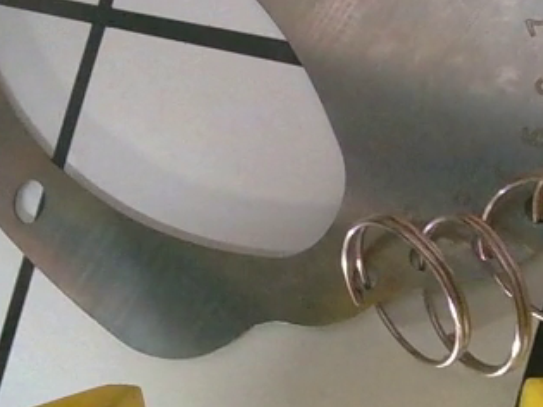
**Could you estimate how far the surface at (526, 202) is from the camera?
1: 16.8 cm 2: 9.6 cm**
2

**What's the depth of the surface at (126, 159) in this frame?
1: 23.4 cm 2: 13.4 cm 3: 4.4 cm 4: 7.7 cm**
2

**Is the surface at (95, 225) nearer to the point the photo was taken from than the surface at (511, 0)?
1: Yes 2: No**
2

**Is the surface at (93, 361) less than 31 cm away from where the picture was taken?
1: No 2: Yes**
2

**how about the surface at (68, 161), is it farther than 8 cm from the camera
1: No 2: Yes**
2

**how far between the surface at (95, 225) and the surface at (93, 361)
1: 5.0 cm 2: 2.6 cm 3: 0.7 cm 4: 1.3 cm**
2

